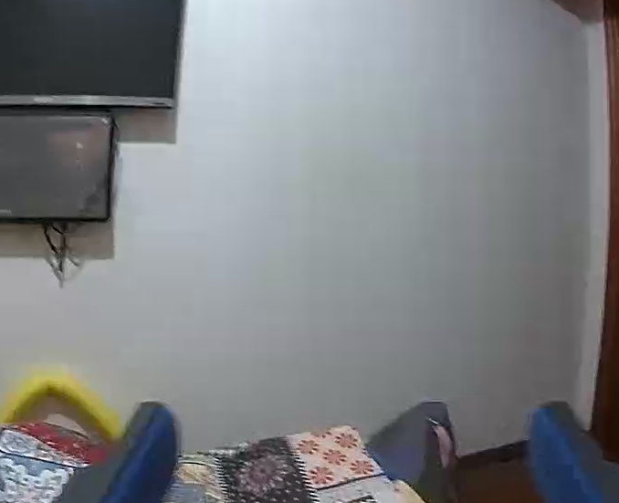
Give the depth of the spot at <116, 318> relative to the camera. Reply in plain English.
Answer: From the viewpoint of this photo, the spot at <116, 318> is 1.53 m away.
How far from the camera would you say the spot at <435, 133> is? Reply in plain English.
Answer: The camera's distance to the spot at <435, 133> comes out to 1.86 m.
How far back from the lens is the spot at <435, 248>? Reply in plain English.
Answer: Relative to the camera, the spot at <435, 248> sits at a depth of 1.88 m.
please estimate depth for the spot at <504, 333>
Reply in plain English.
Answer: The depth at the spot at <504, 333> is 2.03 m.
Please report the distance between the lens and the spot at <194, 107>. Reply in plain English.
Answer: Along the camera's viewing axis, the spot at <194, 107> is 1.57 m out.
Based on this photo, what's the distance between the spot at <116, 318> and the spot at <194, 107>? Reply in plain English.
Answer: The spot at <194, 107> lies at a distance from the spot at <116, 318> of about 0.64 m.
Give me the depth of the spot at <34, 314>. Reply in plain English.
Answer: Seen from the camera, the spot at <34, 314> lies at a depth of 1.44 m.
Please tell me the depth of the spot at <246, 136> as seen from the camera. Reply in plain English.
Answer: The distance from the camera to the spot at <246, 136> is 1.63 m.
